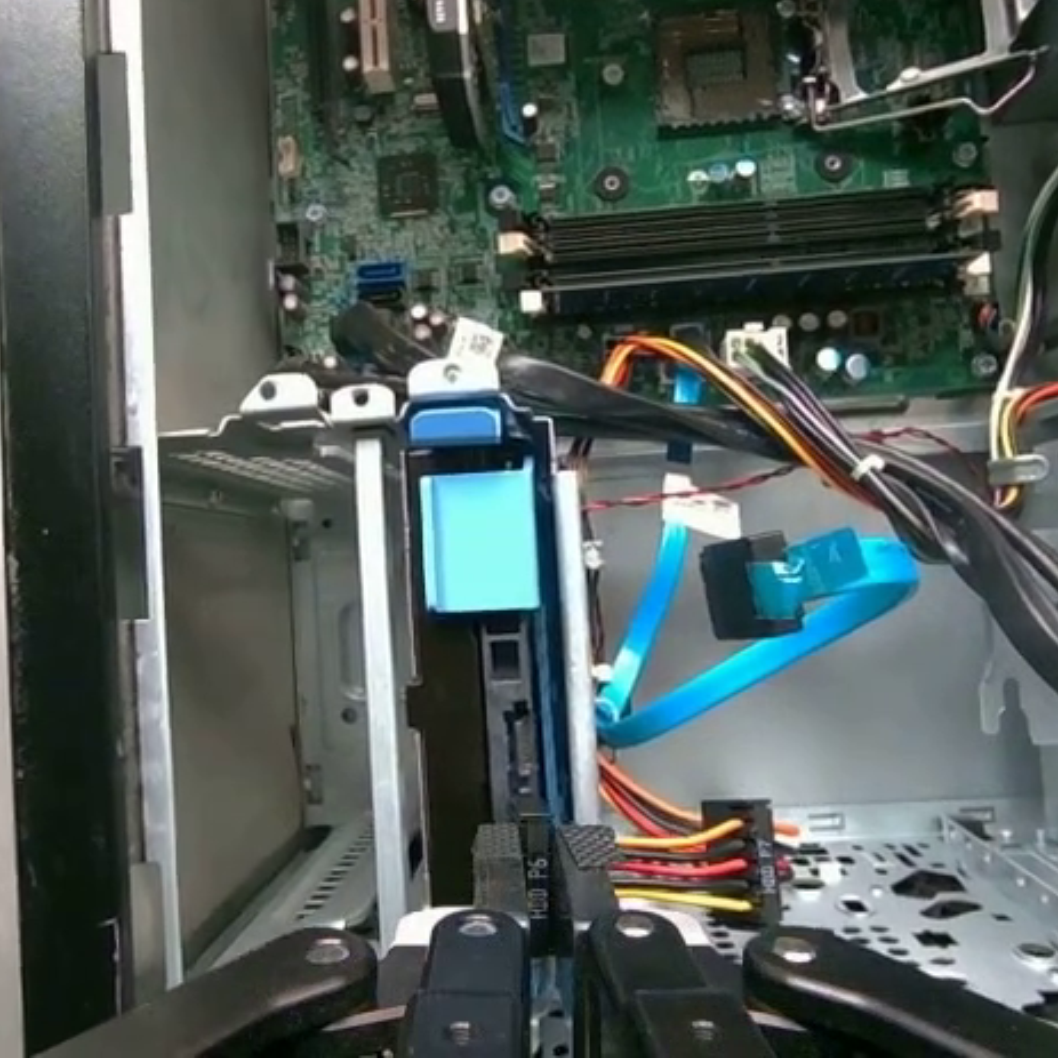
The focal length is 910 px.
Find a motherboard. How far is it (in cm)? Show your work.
Location: (565, 154)
Edges: (275, 179), (986, 179)
Span in pixels = 986 - 275 = 711 px
True span ≈ 24.3 cm
Depth = focal length · true span / span in pixels = 910 · 24.3 / 711 = 31.1 cm
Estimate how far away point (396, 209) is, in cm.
31.9
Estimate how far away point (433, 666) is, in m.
0.176
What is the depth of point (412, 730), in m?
0.177
